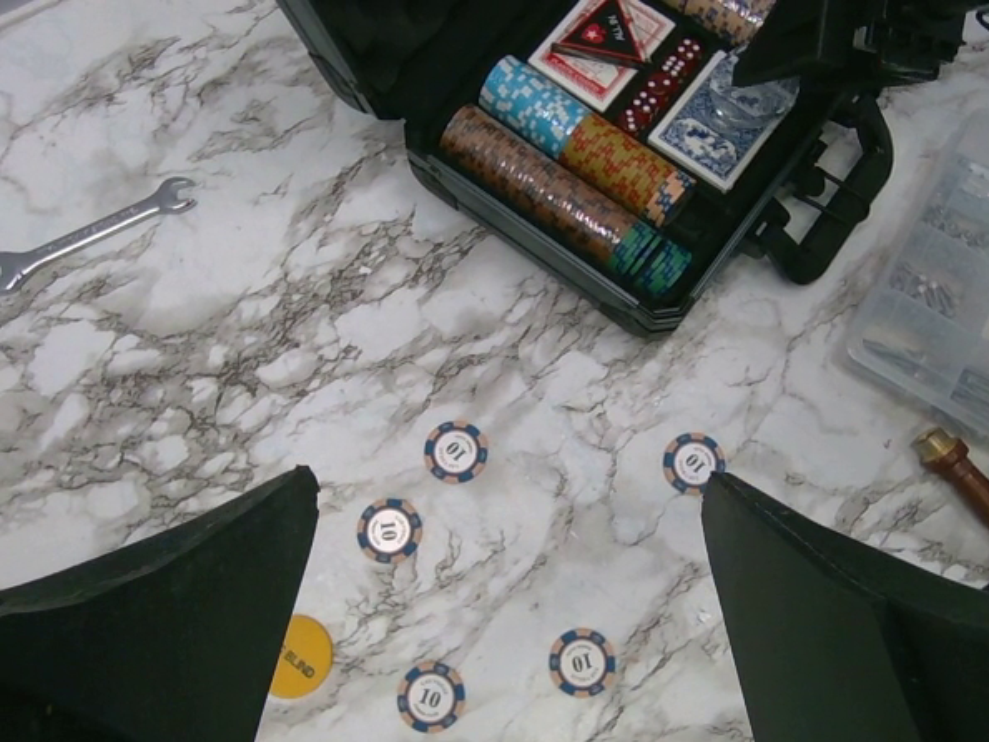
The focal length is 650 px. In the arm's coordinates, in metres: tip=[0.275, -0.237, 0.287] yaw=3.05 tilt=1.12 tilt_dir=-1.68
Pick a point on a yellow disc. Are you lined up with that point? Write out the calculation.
Yellow disc: pixel (305, 664)
Where the gripper would land if lowered vertically: (509, 539)
Offset right in the image ≈ -0.123 m
Offset up in the image ≈ -0.075 m
Image right, in the arm's axes = (cos(yaw), sin(yaw)) = (cos(3.05), sin(3.05)) = (-0.996, 0.091)
Image up, in the arm's axes = (-sin(yaw), cos(yaw)) = (-0.091, -0.996)
Move = offset right × image right + offset up × image up = -0.123 × (-0.996, 0.091) + (-0.075) × (-0.091, -0.996) = (0.129, 0.064) m
Target = tip + move = (0.275, -0.237) + (0.129, 0.064) = (0.404, -0.173) m
Distance to move = √(0.129² + 0.064²) = 0.144 m
Lined up (within 0.02 m)? 0.144 ≥ 0.02, so no
